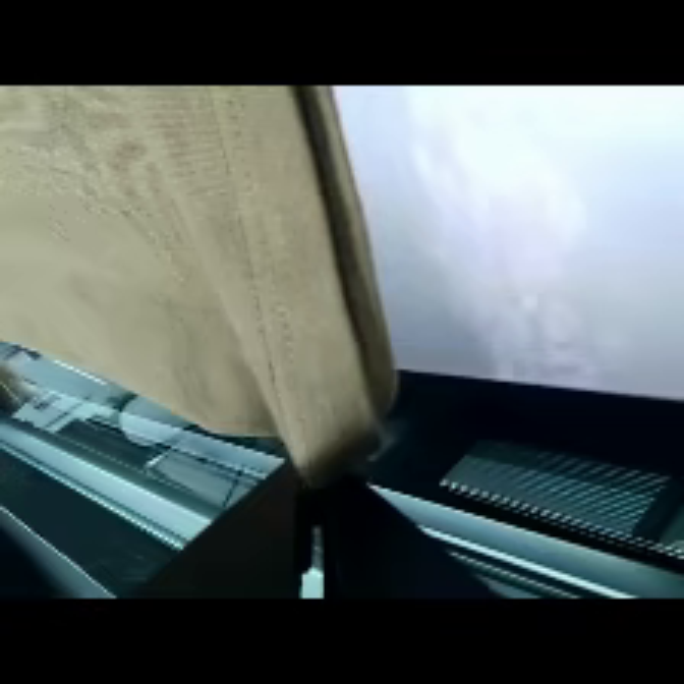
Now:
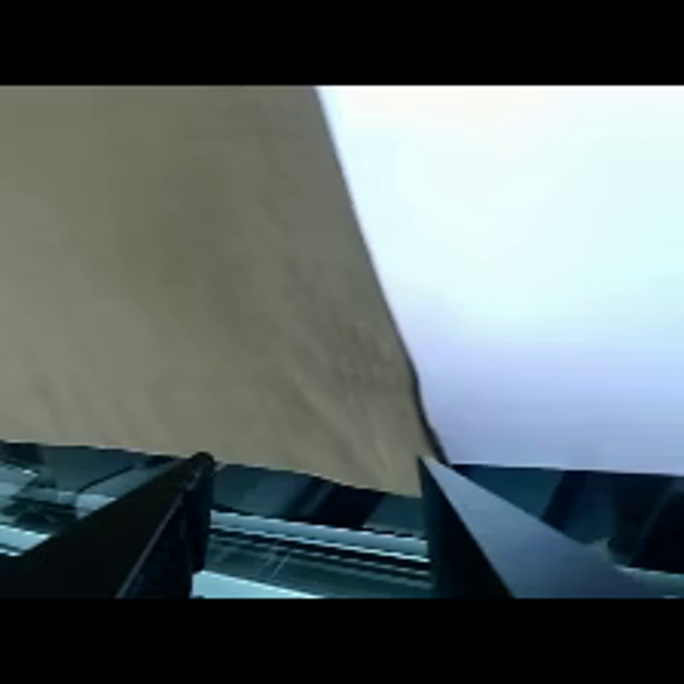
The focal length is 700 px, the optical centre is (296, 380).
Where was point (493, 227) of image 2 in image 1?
out of view
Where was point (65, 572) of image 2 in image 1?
on the gripper
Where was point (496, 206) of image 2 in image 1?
out of view
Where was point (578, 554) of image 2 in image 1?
on the gripper
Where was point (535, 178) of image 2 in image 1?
out of view
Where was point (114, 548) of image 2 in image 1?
on the gripper
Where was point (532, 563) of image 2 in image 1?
on the gripper
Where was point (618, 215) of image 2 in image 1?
out of view
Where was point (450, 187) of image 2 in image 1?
out of view
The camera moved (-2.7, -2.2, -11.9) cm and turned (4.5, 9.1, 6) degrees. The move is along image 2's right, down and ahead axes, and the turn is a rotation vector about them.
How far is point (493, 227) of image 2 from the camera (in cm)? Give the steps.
Match in image 1: out of view, so can't triangulate
Estimated depth ≈ 18.5 cm
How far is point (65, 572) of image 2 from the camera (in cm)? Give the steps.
Match in image 1: it moves with the camera, so can't triangulate
Estimated depth ≈ 10.4 cm
